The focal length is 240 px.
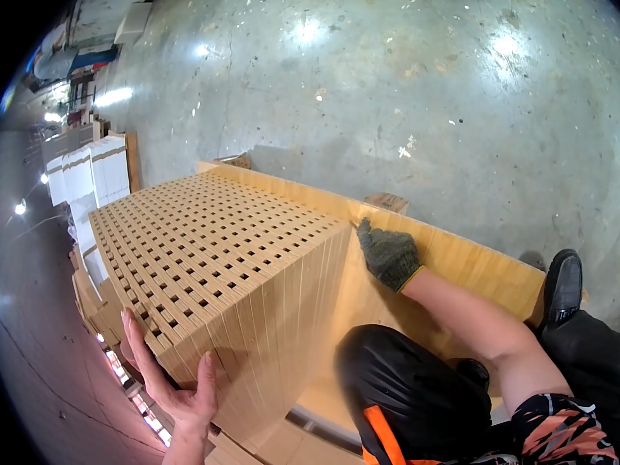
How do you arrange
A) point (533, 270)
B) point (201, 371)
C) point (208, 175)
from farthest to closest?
1. point (208, 175)
2. point (533, 270)
3. point (201, 371)

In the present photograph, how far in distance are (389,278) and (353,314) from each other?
0.713ft

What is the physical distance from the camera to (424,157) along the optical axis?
1.536 feet

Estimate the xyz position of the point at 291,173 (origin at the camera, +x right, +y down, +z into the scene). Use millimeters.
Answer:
(-56, -176, 696)

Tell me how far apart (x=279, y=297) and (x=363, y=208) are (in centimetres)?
23.7

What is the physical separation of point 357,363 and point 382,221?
10.15 inches

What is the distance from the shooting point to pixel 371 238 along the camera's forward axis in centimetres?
40.1

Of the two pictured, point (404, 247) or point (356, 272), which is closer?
point (404, 247)

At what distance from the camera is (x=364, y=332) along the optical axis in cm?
32.1

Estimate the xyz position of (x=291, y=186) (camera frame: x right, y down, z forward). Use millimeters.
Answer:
(-43, -104, 530)

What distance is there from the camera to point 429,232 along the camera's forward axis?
0.39 meters

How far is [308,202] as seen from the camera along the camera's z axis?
52.1 centimetres

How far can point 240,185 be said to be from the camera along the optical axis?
0.60 m

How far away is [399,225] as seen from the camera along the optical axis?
1.376 feet

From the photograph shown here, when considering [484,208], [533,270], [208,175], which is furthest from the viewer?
[208,175]

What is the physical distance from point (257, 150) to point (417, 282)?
0.62 m

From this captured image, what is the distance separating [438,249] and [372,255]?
5.24 inches

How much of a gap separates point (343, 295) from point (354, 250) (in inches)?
5.00

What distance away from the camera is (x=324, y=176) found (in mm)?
637

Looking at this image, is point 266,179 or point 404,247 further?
point 266,179

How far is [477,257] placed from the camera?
34.7cm

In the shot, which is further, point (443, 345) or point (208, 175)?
point (208, 175)

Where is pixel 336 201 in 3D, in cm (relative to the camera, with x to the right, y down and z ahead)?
(5.5, -6.5, 48.7)
